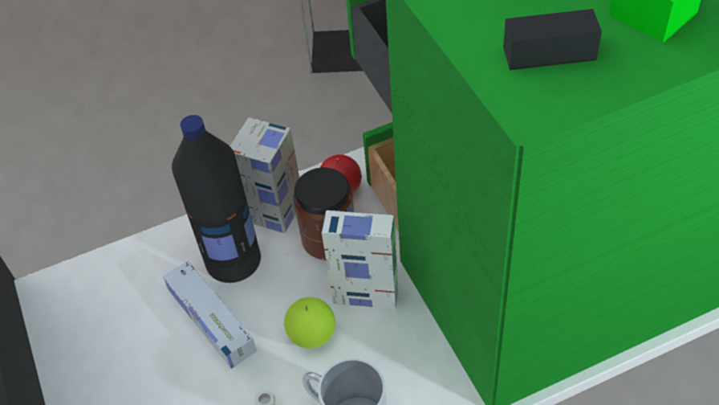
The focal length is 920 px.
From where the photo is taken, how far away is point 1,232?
105.17 inches

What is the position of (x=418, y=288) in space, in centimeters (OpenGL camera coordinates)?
(8.8, -12.7, -137.3)

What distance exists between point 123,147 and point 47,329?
1.525 metres

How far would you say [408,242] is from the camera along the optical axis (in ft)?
4.347

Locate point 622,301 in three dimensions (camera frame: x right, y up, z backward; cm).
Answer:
(33.3, -12.6, -117.2)

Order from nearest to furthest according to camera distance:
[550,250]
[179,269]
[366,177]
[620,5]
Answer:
1. [620,5]
2. [550,250]
3. [179,269]
4. [366,177]

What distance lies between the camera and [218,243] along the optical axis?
4.376ft

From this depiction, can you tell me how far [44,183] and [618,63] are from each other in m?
2.235

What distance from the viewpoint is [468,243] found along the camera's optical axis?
42.02 inches

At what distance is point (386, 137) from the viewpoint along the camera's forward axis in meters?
1.425

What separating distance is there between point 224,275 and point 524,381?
0.475 m

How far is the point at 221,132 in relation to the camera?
2859 millimetres

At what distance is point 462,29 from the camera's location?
93.2 centimetres

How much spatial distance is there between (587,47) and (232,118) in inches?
83.00

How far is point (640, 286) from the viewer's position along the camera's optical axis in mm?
1162

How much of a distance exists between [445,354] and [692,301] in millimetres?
347

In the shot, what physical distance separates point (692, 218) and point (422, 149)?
32.6 cm

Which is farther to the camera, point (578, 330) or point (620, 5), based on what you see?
point (578, 330)

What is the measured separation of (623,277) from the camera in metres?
1.121

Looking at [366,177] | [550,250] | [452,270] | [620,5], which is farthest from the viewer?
[366,177]

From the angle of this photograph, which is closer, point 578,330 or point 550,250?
point 550,250

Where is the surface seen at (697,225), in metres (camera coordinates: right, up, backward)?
(0.404, -0.027, -1.103)

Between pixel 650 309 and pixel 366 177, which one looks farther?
pixel 366 177
